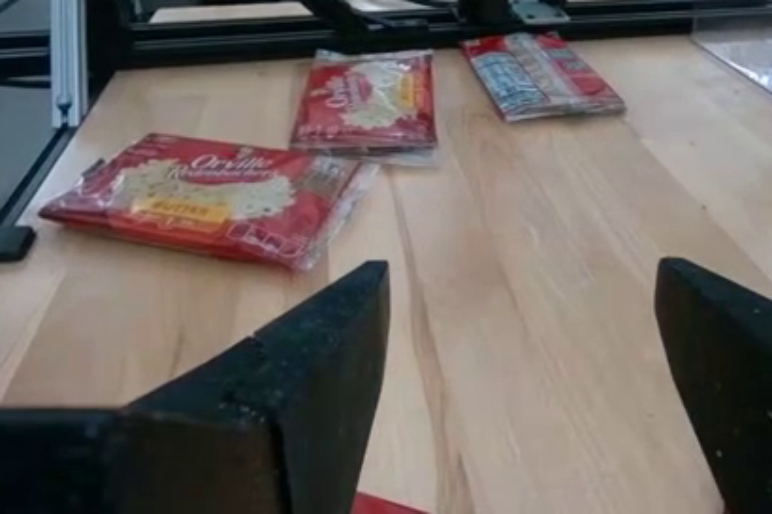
What is the distance that the fingertips are from the red wrapper at (240, 202), in cm? Tell me briefly. About 28.0cm from the red wrapper at (240, 202).
